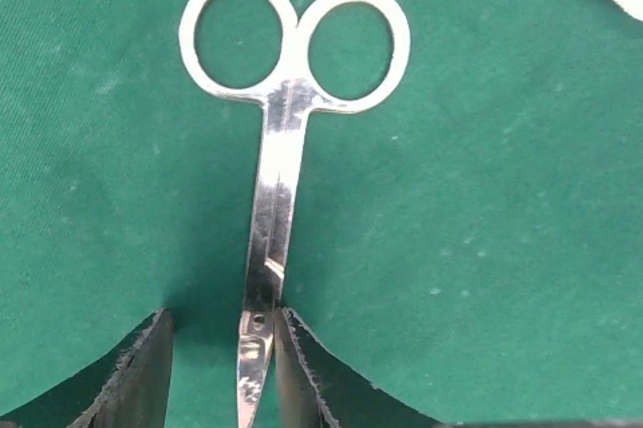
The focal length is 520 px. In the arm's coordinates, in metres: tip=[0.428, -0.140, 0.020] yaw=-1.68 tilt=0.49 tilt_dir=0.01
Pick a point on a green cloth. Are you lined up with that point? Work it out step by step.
Green cloth: at (32, 182)
Going straight down, the gripper lands at: (225, 314)
Error right in the image ≈ -0.050 m
Error up in the image ≈ 0.039 m
Image right, in the arm's axes = (cos(yaw), sin(yaw)) = (cos(-1.68), sin(-1.68)) = (-0.109, -0.994)
Image up, in the arm's axes = (-sin(yaw), cos(yaw)) = (0.994, -0.109)
Move = error right · image right + error up · image up = -0.050 · (-0.109, -0.994) + 0.039 · (0.994, -0.109) = (0.044, 0.045) m
Goal = tip + move = (0.428, -0.140) + (0.044, 0.045) = (0.472, -0.095) m
Length of the move = √(0.044² + 0.045²) = 0.063 m
Lined up (within 0.02 m)? 0.063 ≥ 0.02, so no
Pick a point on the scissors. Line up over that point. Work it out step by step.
Scissors: at (291, 92)
Going straight down, the gripper lands at: (225, 314)
Error right in the image ≈ 0.017 m
Error up in the image ≈ 0.062 m
Image right, in the arm's axes = (cos(yaw), sin(yaw)) = (cos(-1.68), sin(-1.68)) = (-0.109, -0.994)
Image up, in the arm's axes = (-sin(yaw), cos(yaw)) = (0.994, -0.109)
Move = error right · image right + error up · image up = 0.017 · (-0.109, -0.994) + 0.062 · (0.994, -0.109) = (0.060, -0.024) m
Goal = tip + move = (0.428, -0.140) + (0.060, -0.024) = (0.488, -0.164) m
Length of the move = √(0.060² + (-0.024)²) = 0.065 m
Already lined up (within 0.02 m)? 0.065 ≥ 0.02, so no
